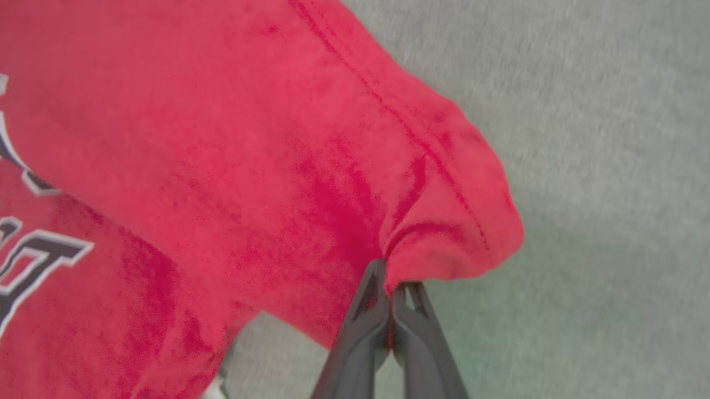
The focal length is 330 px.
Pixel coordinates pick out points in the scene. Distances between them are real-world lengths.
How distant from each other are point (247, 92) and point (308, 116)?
0.102 ft

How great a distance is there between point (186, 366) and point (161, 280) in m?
0.04

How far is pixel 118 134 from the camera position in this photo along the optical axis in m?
0.16

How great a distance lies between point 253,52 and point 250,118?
3.1 cm

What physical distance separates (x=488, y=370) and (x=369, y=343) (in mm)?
96

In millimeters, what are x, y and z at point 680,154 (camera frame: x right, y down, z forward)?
(146, -20, 138)

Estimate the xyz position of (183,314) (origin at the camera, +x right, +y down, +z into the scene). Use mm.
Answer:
(-72, 49, 147)

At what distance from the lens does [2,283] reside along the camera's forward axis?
0.507 feet

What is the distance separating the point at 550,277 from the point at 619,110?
8.2cm

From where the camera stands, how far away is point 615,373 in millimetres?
131

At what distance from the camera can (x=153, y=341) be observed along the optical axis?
0.15m

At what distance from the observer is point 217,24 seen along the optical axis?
0.16 m

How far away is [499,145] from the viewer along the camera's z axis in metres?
0.14

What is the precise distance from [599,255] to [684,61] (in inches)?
4.03

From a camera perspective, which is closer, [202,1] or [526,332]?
[526,332]

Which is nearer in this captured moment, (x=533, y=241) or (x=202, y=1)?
(x=533, y=241)

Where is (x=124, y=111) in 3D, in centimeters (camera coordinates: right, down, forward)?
(-10.3, -3.9, 15.9)

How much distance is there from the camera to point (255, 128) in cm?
15.3

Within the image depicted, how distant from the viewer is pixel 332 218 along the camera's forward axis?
0.458ft

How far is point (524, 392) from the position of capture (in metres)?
0.14
